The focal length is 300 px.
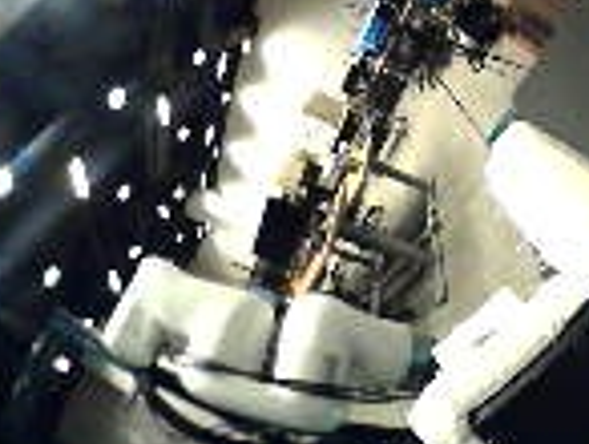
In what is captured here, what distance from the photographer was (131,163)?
4835 mm

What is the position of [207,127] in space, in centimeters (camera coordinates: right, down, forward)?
(-191.3, -191.1, 643.6)

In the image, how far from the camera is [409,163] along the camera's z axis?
3417mm

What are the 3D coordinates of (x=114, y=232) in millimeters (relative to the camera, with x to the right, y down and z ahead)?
(-3144, 321, 5278)

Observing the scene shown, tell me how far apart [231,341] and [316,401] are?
12.1cm

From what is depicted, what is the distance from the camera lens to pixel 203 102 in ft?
19.00

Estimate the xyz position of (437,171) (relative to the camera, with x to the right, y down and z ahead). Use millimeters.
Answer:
(1279, -418, 2554)

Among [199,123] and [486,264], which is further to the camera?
[199,123]

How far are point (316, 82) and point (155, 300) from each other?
5736 millimetres

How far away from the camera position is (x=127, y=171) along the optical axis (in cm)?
482.4

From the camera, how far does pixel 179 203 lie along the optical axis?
280.21 inches

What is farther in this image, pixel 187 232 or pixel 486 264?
pixel 187 232

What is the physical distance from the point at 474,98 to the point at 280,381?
8.897 feet

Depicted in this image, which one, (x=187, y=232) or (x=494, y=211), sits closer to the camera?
(x=494, y=211)

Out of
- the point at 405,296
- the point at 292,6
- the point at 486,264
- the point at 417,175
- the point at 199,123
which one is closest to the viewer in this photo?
the point at 486,264

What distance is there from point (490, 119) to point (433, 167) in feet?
2.78

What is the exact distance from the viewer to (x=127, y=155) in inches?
182.15

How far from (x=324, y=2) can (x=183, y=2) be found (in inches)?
97.42

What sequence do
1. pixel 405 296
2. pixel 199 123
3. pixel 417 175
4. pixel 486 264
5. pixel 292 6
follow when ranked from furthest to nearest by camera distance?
pixel 199 123
pixel 292 6
pixel 417 175
pixel 405 296
pixel 486 264

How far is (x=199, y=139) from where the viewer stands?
21.077ft

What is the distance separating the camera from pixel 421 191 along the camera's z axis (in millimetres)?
2729

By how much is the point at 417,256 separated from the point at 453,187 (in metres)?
0.64

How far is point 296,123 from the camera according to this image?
606.1 centimetres
